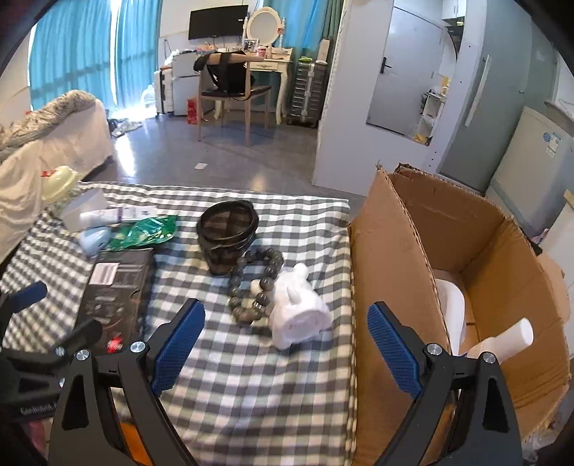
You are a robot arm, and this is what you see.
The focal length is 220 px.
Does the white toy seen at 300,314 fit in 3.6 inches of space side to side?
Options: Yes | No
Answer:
Yes
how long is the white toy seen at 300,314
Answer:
2 inches
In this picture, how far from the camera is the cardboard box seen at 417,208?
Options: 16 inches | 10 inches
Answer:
10 inches
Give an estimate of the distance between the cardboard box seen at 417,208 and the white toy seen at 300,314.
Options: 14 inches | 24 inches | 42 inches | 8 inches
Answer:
8 inches
